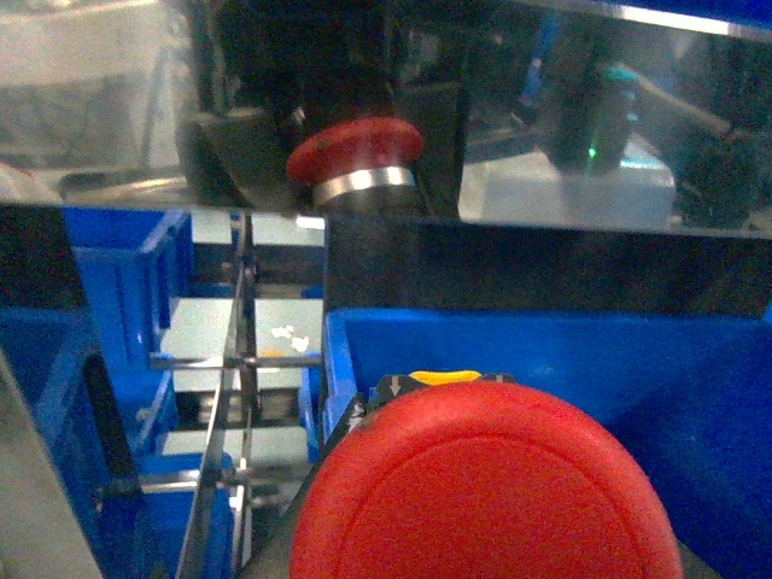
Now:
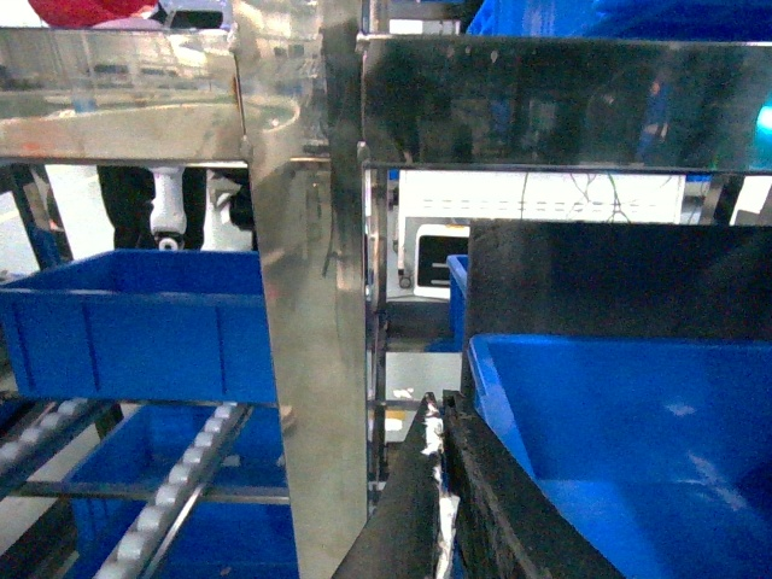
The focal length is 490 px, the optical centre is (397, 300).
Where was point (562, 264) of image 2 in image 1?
[428, 245]
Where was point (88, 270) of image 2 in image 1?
out of view
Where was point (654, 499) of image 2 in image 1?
hidden
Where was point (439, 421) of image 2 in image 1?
on the gripper
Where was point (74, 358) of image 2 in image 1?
out of view
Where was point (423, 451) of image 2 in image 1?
on the gripper
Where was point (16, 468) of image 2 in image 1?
out of view
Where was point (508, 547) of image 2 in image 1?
on the gripper
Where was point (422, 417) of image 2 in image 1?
on the gripper
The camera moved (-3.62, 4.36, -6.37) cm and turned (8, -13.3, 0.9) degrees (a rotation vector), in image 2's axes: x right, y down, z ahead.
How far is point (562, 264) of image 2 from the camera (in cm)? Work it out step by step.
In image 1: (428, 245)
Lens distortion: small
With the camera's turn undone = (428, 245) rotated by (-8, 13.3, -0.9) degrees = (545, 312)
Disparity in y = 312 − 264 = 48 px
Pixels from centre = 312 − 300 = 12 px
Depth = (focal length × move down − pixels from centre × move ahead) ÷ disparity = (490 × 4.36 − 12 × (-6.37)) ÷ 48 = (2136.4 − (-76.44)) ÷ 48 = 2212.84 ÷ 48 = 46.1 cm
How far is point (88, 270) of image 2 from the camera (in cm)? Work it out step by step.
In image 1: out of view, so can't triangulate
Depth ≈ 83.4 cm
